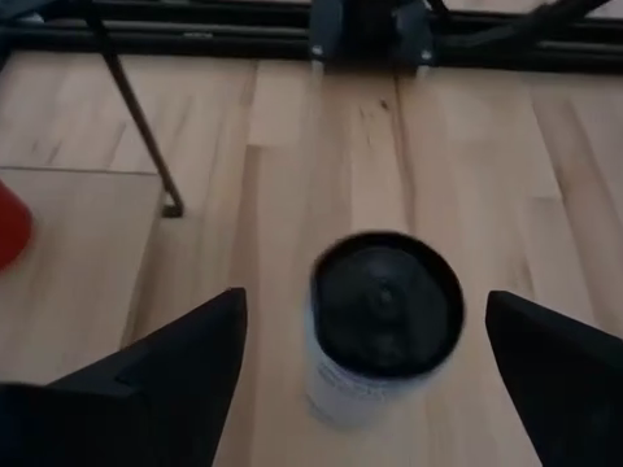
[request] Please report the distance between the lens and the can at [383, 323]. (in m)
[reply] Maybe 0.139 meters.
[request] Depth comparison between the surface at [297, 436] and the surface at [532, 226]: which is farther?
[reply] The surface at [532, 226] is more distant.
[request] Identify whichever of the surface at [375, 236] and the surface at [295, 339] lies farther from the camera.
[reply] The surface at [295, 339] is more distant.
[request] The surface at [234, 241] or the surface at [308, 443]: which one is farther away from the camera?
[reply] I'd go with the surface at [234, 241].
